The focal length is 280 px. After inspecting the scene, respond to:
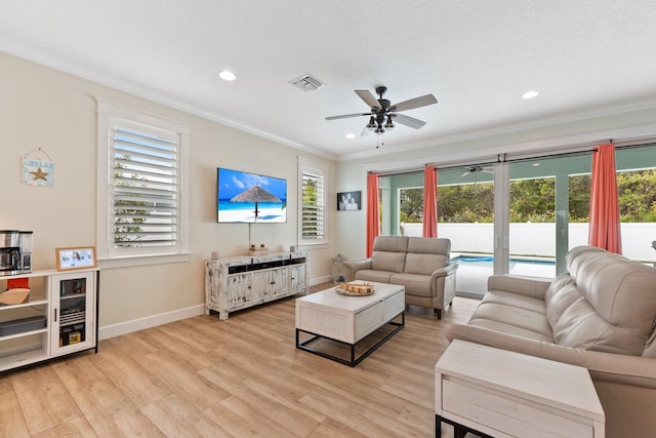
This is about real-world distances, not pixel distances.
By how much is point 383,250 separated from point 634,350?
11.7 feet

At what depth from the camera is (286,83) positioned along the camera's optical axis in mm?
3139

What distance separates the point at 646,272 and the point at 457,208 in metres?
3.62

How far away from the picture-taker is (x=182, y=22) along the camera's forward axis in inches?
86.1

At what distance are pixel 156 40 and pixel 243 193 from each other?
2.18 meters

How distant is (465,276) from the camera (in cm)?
498

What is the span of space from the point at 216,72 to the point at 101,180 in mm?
1661

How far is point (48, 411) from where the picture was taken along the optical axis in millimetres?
1852

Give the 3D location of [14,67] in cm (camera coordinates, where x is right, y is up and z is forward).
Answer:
(-278, 135, 252)

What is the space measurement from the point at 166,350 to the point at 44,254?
1.43 meters

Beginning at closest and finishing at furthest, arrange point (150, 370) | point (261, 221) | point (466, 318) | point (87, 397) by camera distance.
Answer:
point (87, 397) < point (150, 370) < point (466, 318) < point (261, 221)

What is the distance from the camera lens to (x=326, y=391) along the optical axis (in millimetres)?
2094

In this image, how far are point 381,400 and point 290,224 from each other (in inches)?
144

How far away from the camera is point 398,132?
4758 millimetres

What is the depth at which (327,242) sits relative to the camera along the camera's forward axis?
241 inches

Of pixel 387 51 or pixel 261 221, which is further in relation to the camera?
pixel 261 221

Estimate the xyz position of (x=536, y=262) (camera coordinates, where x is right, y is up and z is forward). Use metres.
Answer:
(3.21, -0.66, 4.36)

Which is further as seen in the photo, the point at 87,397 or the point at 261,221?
the point at 261,221

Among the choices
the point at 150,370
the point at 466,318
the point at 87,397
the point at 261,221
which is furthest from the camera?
the point at 261,221

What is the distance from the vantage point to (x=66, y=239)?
2775mm

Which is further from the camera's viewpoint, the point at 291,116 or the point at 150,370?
the point at 291,116

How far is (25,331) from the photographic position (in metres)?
2.34

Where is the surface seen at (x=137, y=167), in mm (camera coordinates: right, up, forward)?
(-2179, 587, 3248)
